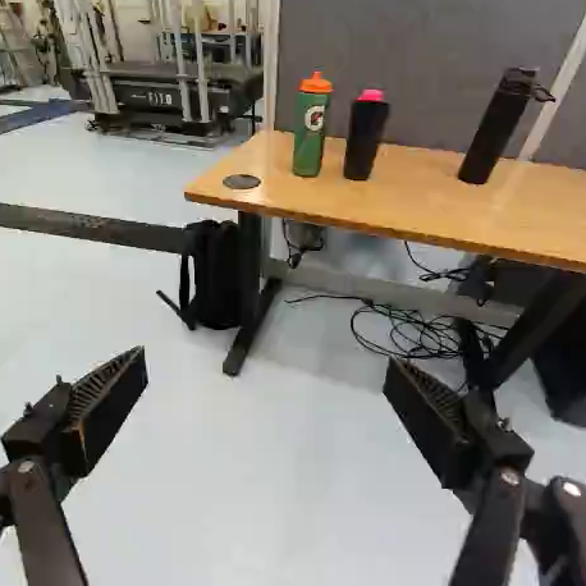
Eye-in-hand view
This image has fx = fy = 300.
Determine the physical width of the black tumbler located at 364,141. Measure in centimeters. 7.7 cm
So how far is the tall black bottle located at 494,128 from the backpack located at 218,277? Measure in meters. 0.933 m
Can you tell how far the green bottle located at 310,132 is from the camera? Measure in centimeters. 71.3 cm
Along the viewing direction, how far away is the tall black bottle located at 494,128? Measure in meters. 0.705 m
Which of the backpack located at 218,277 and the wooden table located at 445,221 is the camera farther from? The backpack
